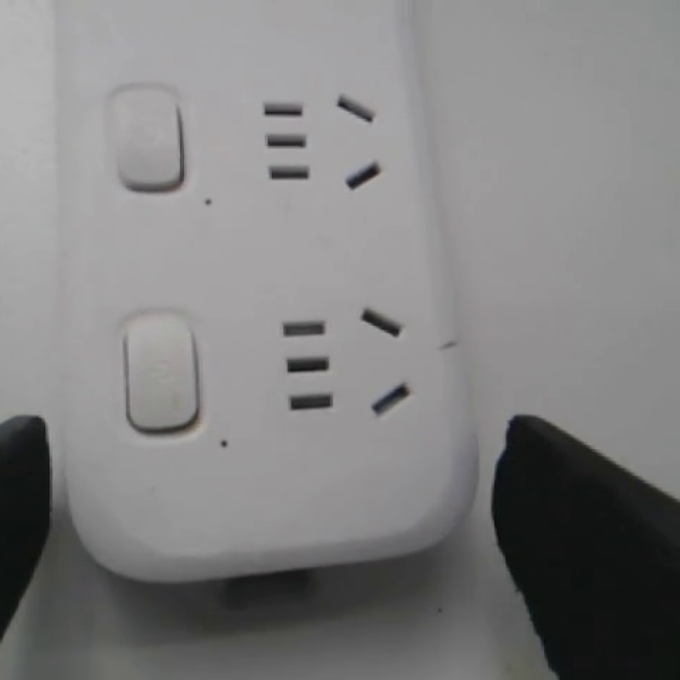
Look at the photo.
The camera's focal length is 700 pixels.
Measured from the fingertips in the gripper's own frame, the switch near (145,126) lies 2.5 cm left, 5.8 cm up and 2.9 cm forward.
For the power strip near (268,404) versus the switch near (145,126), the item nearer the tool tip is the power strip.
